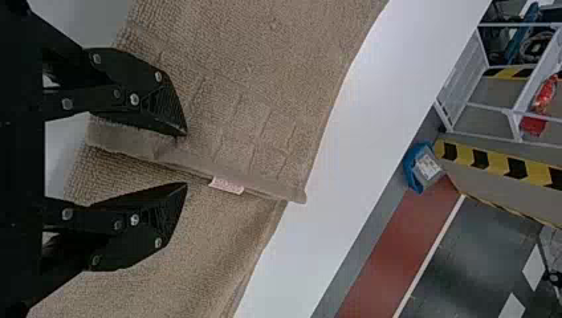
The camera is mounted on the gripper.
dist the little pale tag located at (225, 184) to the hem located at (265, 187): 0.04 metres
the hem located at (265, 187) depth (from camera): 0.24 metres
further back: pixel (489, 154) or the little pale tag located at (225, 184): pixel (489, 154)
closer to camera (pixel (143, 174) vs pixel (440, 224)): pixel (143, 174)
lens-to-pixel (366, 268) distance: 1.93 metres
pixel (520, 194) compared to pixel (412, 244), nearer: pixel (520, 194)
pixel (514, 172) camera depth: 1.64 metres
